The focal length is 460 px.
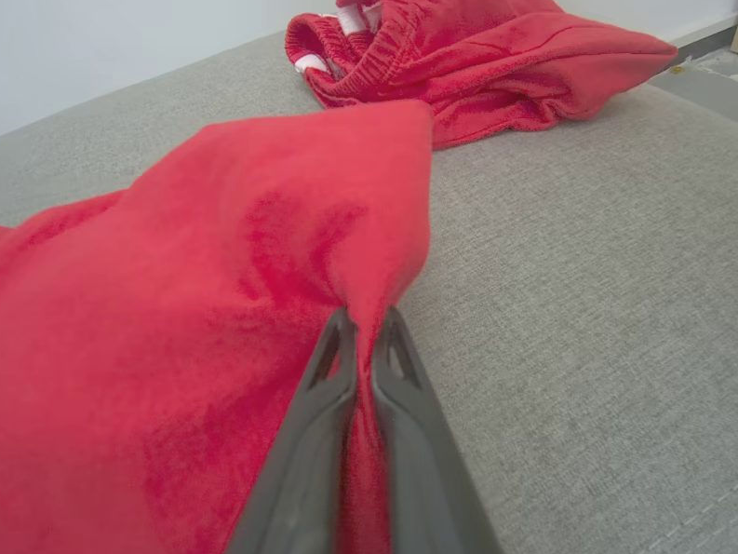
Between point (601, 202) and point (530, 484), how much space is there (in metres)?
0.131

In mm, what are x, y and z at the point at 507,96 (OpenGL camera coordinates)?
(71, 92, -237)

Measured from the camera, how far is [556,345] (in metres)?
0.153

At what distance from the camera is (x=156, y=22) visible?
0.556m

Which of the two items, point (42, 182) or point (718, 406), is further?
point (42, 182)

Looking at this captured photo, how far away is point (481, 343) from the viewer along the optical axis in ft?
0.517

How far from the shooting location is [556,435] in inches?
5.20

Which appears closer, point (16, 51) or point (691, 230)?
point (691, 230)

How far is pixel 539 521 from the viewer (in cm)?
11.7

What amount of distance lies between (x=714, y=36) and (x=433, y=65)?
0.994 meters

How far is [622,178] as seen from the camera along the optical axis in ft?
0.682

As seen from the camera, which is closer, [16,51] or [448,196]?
[448,196]

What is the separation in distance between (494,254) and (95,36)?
0.574 m

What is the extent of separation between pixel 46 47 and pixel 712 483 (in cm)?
68.9

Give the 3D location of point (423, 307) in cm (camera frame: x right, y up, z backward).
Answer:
(2.1, -1.1, -17.1)

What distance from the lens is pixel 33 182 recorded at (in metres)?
0.270

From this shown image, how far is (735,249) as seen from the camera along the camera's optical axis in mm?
171

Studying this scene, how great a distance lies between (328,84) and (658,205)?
0.178m

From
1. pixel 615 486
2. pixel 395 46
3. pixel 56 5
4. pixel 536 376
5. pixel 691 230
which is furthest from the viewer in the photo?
pixel 56 5

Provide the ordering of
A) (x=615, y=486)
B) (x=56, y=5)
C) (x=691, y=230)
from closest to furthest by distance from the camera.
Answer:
(x=615, y=486) → (x=691, y=230) → (x=56, y=5)

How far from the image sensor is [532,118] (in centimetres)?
23.9

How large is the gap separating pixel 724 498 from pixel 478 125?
0.189 m

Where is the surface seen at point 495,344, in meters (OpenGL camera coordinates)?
(0.044, -0.024, -0.157)
